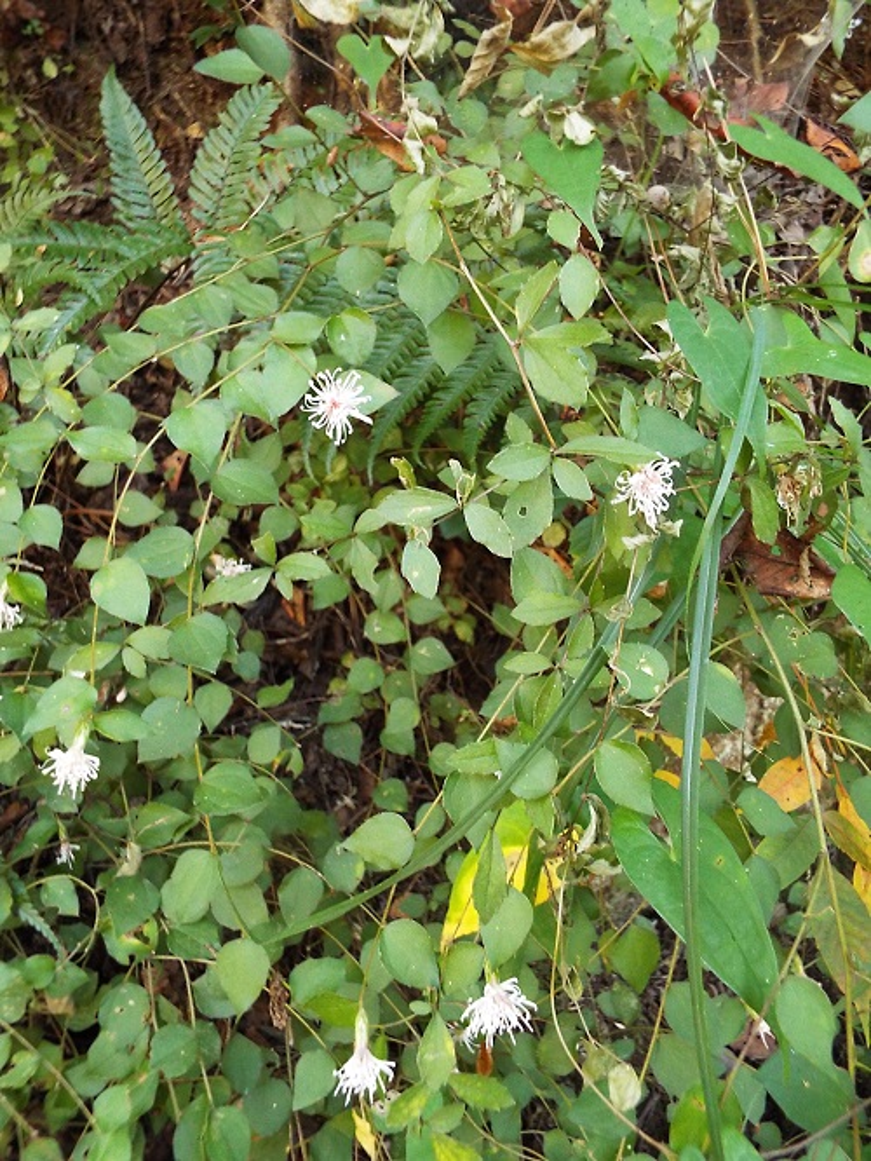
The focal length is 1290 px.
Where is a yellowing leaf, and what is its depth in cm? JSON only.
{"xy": [513, 872], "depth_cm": 51.5}
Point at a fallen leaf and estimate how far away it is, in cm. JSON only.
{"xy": [779, 563], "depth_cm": 58.5}
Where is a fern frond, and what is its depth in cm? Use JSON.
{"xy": [94, 271], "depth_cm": 74.6}
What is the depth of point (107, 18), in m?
0.92
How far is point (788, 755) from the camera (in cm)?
60.1
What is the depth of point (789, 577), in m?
0.58
